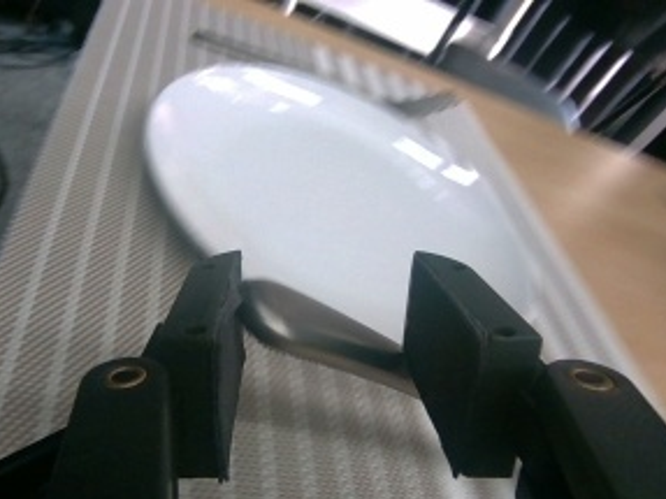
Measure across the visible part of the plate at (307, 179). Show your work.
Physical size ≈ 19.8 cm
Edges: (147, 121), (532, 283)
Size in the image = √((532 - 147)² + (283 - 121)²) = 418 px
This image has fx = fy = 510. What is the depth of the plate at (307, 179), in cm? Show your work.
Distance from the camera = focal length × physical size / size in the image = 510 × 19.8 / 418 = 24.2 cm
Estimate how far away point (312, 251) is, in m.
0.224
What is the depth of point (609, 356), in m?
0.265
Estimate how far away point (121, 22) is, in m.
0.306
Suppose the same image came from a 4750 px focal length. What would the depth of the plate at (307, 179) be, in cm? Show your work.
Distance from the camera = focal length × physical size / size in the image = 4750 × 19.8 / 418 = 225.0 cm
